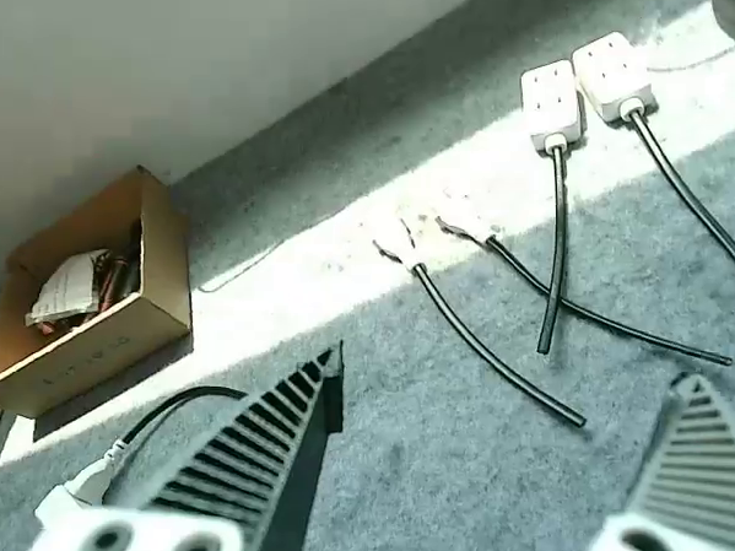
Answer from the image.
Which is farther out, the spot at pixel (557, 379) or the spot at pixel (27, 235)?
a: the spot at pixel (557, 379)
b: the spot at pixel (27, 235)
Answer:
b
Which is farther out, the spot at pixel (730, 119) or the spot at pixel (21, 151)?
a: the spot at pixel (730, 119)
b: the spot at pixel (21, 151)
Answer:
b
Which is farther out, the spot at pixel (502, 246) or the spot at pixel (64, 168)?
a: the spot at pixel (502, 246)
b: the spot at pixel (64, 168)
Answer:
b
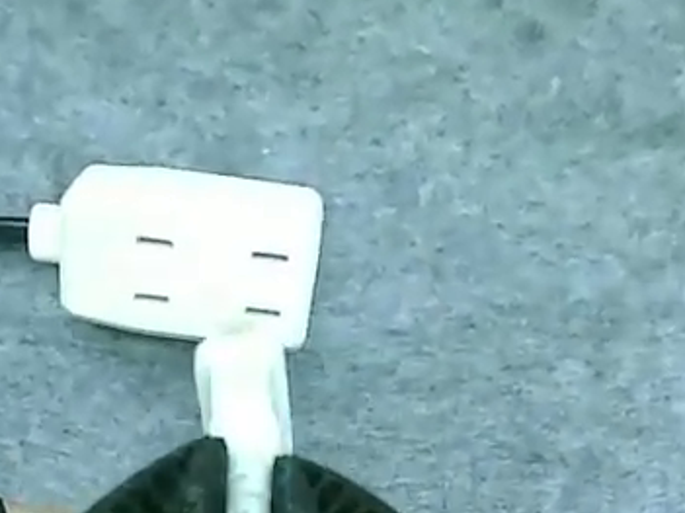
Which is farther out, the spot at pixel (22, 151) or the spot at pixel (57, 422)?
a: the spot at pixel (22, 151)
b: the spot at pixel (57, 422)
Answer:
b
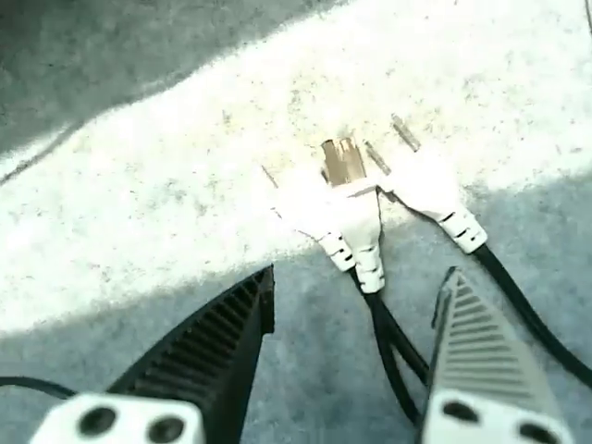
Which is farther out, the spot at pixel (88, 369) or the spot at pixel (365, 79)?
a: the spot at pixel (365, 79)
b: the spot at pixel (88, 369)
Answer:
b
